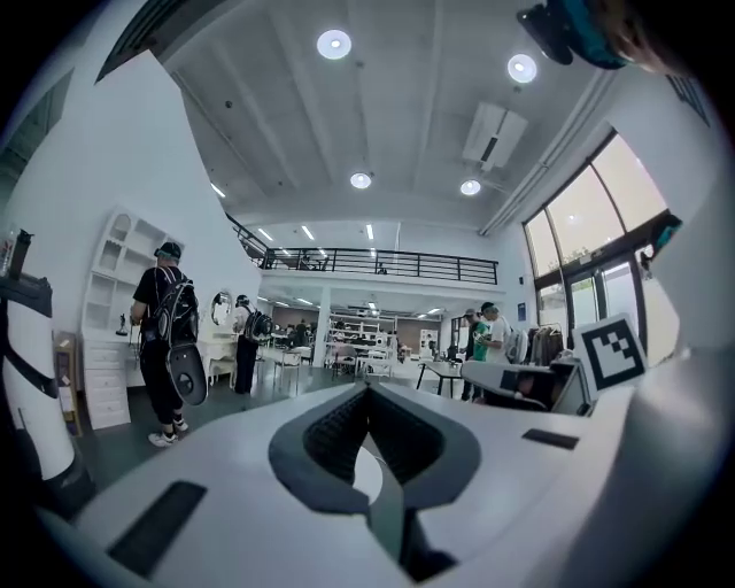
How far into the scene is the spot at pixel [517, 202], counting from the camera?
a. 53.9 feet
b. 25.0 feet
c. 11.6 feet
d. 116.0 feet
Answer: c
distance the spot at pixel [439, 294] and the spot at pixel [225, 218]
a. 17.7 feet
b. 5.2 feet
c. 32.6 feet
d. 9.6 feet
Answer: a
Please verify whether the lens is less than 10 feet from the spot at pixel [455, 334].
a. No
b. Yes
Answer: a
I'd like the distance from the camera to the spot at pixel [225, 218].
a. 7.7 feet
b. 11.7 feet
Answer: a
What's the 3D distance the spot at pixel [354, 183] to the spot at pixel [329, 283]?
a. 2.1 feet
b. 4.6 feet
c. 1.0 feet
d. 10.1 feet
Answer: d
